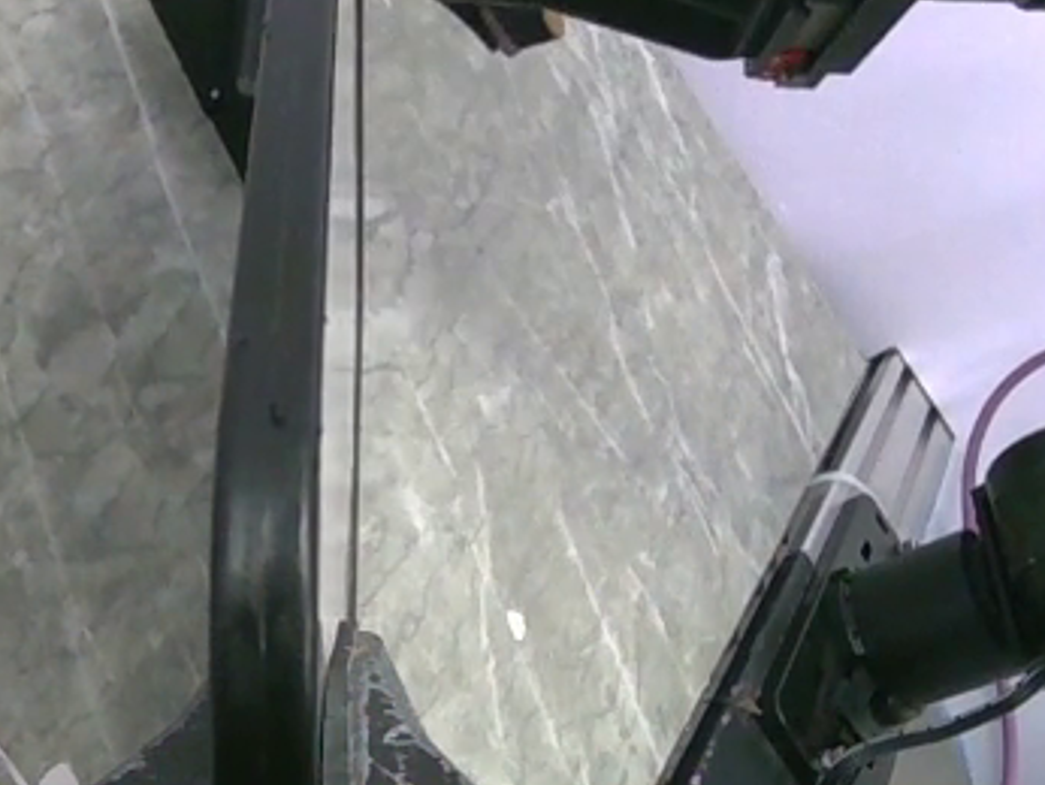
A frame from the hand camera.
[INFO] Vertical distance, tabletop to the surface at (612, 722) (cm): 0
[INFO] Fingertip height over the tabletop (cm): 13
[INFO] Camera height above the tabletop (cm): 23
